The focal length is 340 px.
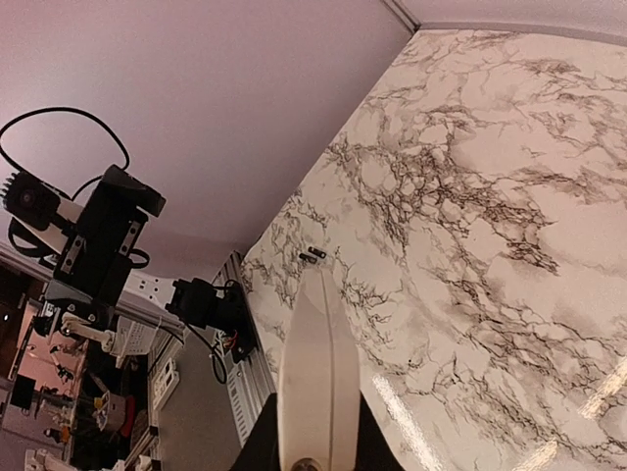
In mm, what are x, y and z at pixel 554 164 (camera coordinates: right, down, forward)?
(280, -77, 305)

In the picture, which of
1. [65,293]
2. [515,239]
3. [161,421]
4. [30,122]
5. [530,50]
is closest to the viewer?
[65,293]

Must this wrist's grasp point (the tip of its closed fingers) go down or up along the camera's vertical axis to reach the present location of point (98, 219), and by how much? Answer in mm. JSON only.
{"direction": "up", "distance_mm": 64}

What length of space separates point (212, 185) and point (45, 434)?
3.503 meters

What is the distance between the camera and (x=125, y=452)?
218.3 centimetres

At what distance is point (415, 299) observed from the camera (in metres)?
0.385

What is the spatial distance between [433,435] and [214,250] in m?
0.662

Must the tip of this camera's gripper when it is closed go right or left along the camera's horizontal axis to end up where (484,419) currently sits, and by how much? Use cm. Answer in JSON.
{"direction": "right", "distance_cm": 16.7}

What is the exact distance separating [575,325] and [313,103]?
0.670m

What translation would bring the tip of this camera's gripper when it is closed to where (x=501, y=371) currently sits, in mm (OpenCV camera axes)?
(184, 80, 173)

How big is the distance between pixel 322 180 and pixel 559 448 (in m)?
0.590

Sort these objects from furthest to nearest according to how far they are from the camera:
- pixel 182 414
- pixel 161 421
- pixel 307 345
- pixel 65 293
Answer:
1. pixel 161 421
2. pixel 182 414
3. pixel 65 293
4. pixel 307 345

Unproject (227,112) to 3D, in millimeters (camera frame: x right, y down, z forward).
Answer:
(-168, -259, 685)

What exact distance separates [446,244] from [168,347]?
873 mm

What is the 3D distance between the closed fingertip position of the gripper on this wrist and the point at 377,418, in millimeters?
310

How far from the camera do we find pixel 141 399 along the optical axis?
7.163ft

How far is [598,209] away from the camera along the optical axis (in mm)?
247

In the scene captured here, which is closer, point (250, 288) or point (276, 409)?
point (276, 409)

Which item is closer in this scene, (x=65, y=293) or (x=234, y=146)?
(x=65, y=293)

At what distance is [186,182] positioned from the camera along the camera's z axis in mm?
722

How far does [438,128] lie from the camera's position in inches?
18.85

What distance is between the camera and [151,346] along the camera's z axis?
1082mm

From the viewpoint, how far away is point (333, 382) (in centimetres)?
6.0

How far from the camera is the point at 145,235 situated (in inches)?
29.33

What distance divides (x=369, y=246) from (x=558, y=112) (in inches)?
12.75

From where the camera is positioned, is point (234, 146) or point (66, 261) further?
point (234, 146)

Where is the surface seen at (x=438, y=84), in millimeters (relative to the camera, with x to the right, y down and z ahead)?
(231, -257, 519)
